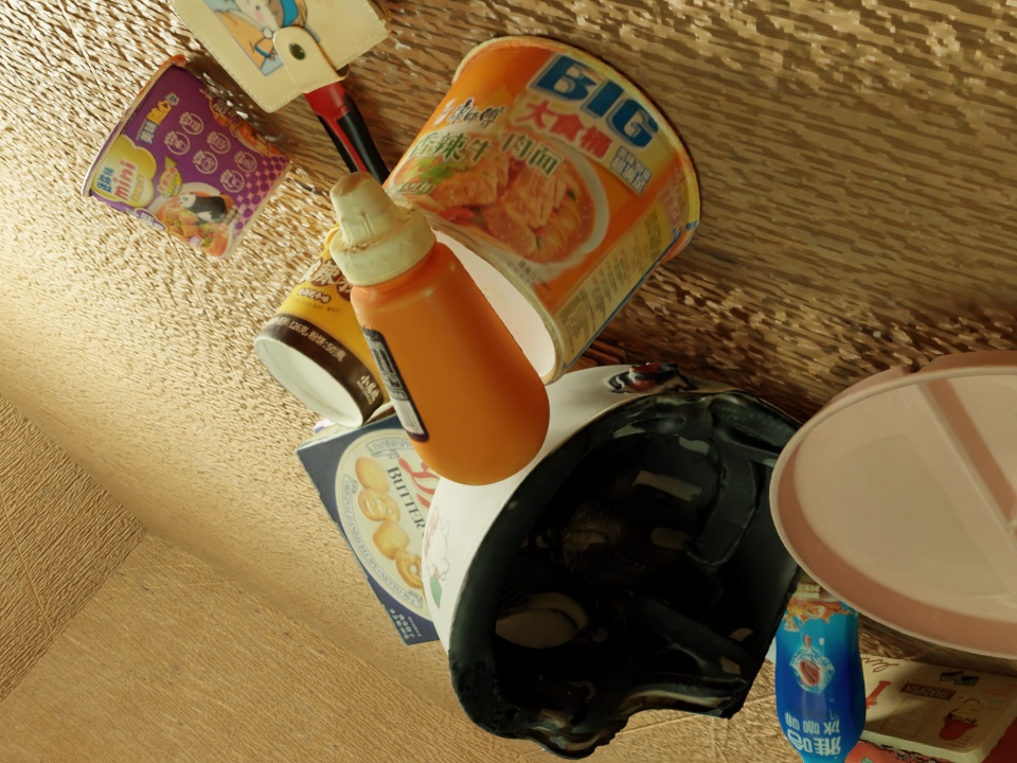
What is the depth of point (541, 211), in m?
0.429
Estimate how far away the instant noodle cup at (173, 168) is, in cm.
64.8
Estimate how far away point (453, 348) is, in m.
0.386
